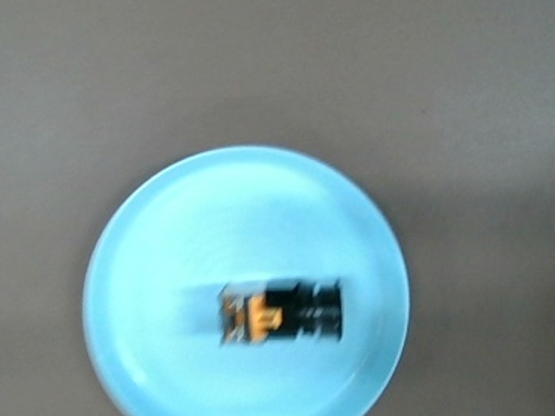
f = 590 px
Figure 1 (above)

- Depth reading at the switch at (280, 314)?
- 322 mm
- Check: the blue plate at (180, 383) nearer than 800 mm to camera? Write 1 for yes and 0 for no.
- 1
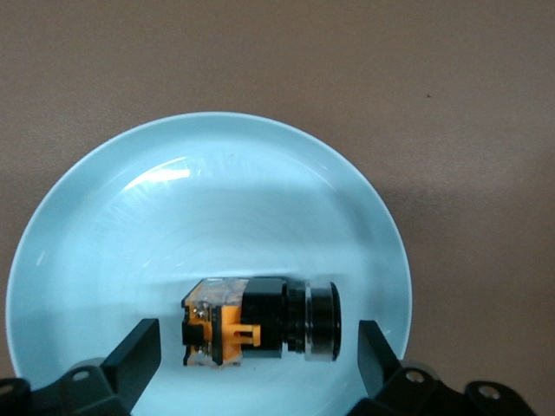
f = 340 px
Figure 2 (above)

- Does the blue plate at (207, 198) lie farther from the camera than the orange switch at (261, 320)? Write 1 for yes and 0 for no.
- 1
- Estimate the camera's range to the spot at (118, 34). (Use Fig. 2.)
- 160 mm
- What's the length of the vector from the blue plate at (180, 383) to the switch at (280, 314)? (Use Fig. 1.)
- 81 mm
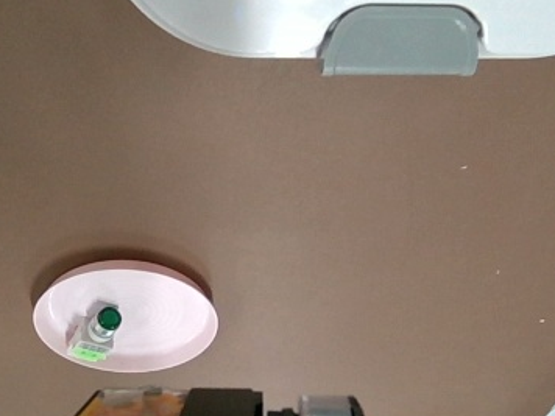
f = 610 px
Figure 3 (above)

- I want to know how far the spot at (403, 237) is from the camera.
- 570 mm
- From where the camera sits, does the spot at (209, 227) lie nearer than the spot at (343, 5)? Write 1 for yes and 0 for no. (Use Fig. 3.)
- 0
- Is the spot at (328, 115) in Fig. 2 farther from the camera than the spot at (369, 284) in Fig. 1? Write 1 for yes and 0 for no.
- 0
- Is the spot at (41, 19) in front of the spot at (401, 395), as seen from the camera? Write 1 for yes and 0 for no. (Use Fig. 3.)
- 1
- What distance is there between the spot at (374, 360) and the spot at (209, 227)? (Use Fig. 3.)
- 312 mm
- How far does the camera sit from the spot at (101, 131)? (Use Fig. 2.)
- 163 mm
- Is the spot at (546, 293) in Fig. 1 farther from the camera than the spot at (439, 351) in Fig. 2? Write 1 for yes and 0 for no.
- 1
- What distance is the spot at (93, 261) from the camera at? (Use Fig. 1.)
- 329 mm
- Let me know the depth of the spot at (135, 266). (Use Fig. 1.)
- 339 mm
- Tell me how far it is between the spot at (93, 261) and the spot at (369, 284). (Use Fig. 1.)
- 161 mm
